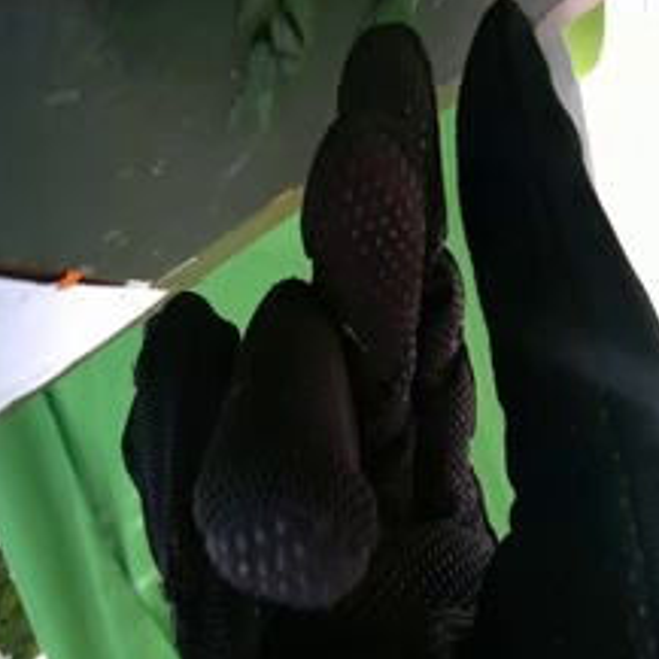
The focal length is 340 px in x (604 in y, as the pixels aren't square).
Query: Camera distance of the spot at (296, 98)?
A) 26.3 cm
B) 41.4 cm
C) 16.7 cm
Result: C)
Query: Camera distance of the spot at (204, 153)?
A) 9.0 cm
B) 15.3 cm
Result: B)
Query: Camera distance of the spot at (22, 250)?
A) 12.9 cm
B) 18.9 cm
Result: A)
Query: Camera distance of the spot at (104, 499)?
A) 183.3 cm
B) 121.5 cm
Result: B)
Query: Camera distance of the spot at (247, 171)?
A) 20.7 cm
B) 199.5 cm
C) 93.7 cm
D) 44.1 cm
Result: A)
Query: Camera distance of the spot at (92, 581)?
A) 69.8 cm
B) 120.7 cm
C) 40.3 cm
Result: B)
